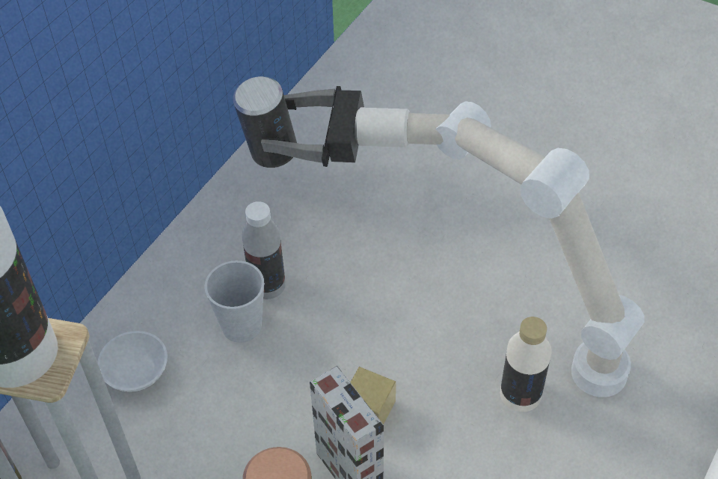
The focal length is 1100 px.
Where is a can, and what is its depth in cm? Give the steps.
Location: (263, 118)
Edge pixels: (251, 78), (280, 165)
Span in the image = √((280 − 251)² + (165 − 78)²) = 92 px
Real span ≈ 13.0 cm
Depth = focal length × real span / span in the image = 1100 × 13.0 / 92 = 155.4 cm
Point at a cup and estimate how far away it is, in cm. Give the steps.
Location: (235, 292)
Edge pixels: (234, 260), (234, 341)
Span in the image = 341 − 260 = 81 px
Real span ≈ 10.5 cm
Depth = focal length × real span / span in the image = 1100 × 10.5 / 81 = 142.6 cm
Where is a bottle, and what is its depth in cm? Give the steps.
Location: (264, 248)
Edge pixels: (245, 253), (280, 247)
Span in the image = √((280 − 245)² + (253 − 247)²) = 36 px
Real span ≈ 4.5 cm
Depth = focal length × real span / span in the image = 1100 × 4.5 / 36 = 137.5 cm
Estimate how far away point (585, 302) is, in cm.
125.9
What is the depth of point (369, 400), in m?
1.30
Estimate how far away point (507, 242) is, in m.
1.51
